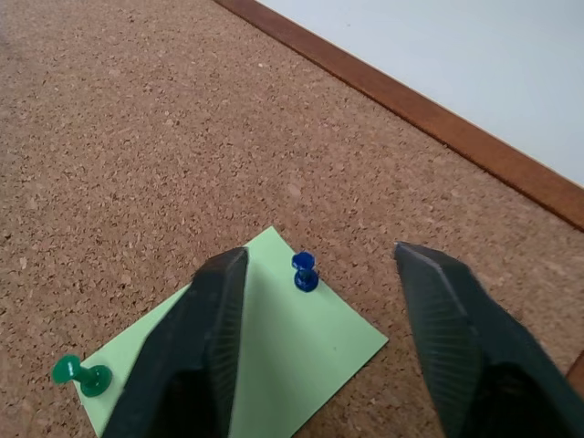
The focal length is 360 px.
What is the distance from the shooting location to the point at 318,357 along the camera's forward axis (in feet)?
0.320

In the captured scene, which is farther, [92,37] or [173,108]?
[92,37]

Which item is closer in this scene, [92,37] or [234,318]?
[234,318]

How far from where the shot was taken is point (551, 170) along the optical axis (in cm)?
13.5

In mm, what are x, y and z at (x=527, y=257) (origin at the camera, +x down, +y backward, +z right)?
(12, -115, 78)

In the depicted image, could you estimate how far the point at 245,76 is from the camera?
176 millimetres

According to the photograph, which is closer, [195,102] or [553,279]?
[553,279]

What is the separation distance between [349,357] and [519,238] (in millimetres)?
72

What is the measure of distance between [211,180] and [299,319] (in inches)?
2.50

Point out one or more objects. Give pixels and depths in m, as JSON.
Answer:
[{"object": "green note", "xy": [265, 357], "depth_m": 0.098}]

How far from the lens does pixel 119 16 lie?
0.700 feet

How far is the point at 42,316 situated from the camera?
10.5cm

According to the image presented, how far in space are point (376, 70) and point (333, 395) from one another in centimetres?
14.8

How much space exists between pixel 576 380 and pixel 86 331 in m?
0.133

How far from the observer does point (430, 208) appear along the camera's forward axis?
127mm

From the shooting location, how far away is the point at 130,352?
98 millimetres

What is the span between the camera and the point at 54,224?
0.124 metres

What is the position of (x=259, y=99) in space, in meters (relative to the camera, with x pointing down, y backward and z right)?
(-0.055, -0.165, -0.013)
